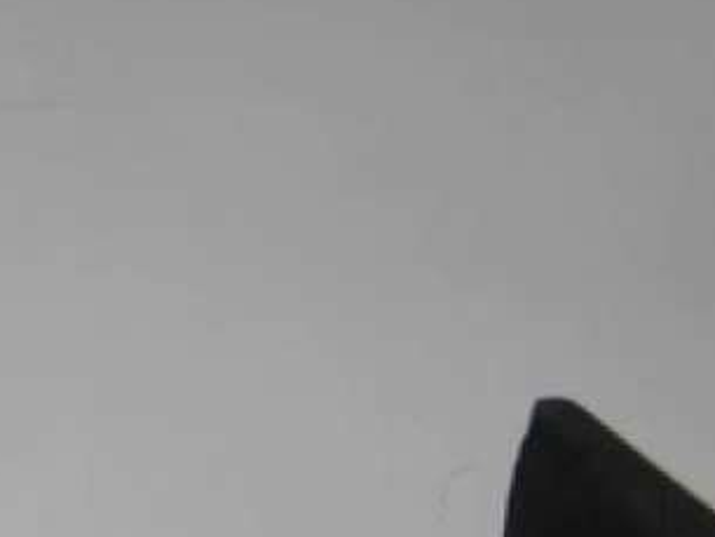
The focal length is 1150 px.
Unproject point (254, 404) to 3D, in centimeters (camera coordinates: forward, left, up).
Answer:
(36.3, 3.3, -4.3)

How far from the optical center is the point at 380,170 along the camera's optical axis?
1.409 feet

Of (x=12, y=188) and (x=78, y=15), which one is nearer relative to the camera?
(x=12, y=188)

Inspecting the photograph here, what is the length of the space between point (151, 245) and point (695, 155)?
0.208 metres

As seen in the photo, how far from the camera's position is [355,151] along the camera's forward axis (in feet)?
1.424

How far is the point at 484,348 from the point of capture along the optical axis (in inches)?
15.23

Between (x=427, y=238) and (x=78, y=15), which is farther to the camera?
(x=78, y=15)

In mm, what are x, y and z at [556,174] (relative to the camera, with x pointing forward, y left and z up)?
(438, -73, 35)

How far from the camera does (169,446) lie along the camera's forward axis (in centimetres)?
35.0

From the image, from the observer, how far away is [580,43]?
483 millimetres

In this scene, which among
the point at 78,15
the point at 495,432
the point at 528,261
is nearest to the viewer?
the point at 495,432

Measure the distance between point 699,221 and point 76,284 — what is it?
22.4cm

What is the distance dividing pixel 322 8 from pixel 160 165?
0.110m

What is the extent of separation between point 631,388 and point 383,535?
0.099m

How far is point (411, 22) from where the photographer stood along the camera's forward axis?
481mm

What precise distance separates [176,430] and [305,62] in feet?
0.571

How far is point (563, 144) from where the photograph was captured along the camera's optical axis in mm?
448

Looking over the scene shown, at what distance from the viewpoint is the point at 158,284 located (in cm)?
38.6

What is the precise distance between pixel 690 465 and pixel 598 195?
10.9cm

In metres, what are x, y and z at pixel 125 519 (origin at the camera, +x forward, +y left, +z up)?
(0.335, 0.068, -0.074)

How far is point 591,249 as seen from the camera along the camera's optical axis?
41.8 cm

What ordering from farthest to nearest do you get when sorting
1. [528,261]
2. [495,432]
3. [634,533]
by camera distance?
[528,261]
[495,432]
[634,533]

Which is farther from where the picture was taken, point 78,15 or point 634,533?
point 78,15
